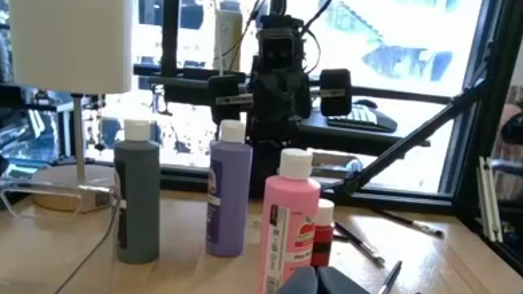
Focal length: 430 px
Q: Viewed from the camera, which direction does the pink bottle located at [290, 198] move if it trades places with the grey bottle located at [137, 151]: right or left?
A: left
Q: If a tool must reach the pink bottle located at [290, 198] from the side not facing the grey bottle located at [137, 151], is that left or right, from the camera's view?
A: right
